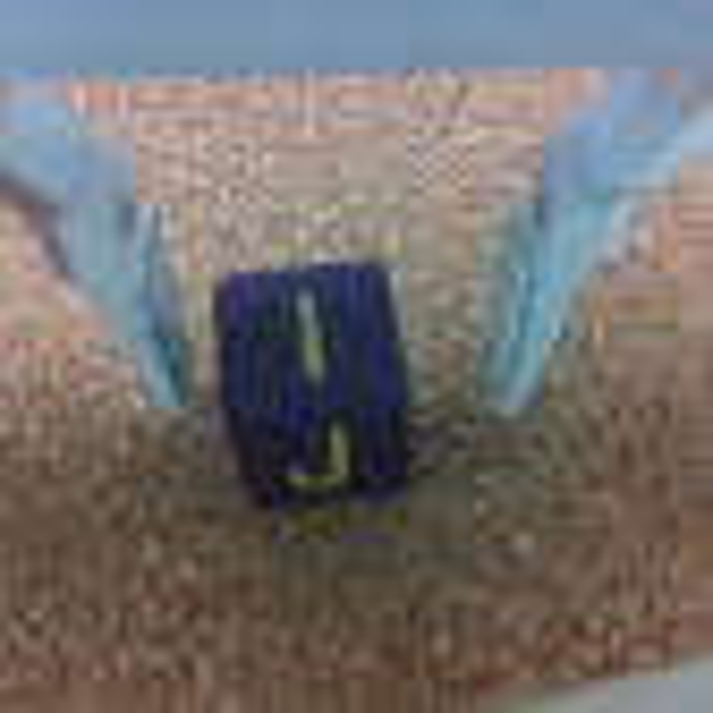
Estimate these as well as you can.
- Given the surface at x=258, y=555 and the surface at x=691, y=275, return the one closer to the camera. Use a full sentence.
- Between the surface at x=258, y=555 and the surface at x=691, y=275, the one that comes first in depth is the surface at x=258, y=555.
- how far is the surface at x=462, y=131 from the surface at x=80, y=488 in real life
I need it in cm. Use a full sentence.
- The distance of the surface at x=80, y=488 from the surface at x=462, y=131 is about 14.0 centimetres.
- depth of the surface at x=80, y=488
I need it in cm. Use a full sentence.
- Along the camera's viewing axis, the surface at x=80, y=488 is 19.0 centimetres out.
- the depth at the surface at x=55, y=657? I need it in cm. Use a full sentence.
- In camera coordinates, the surface at x=55, y=657 has a depth of 17.0 centimetres.
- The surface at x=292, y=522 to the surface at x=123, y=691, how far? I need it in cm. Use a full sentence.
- The surface at x=292, y=522 and the surface at x=123, y=691 sit about 4.4 centimetres from each other.
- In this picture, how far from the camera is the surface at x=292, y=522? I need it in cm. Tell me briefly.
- The surface at x=292, y=522 sits 18.4 centimetres from the camera.
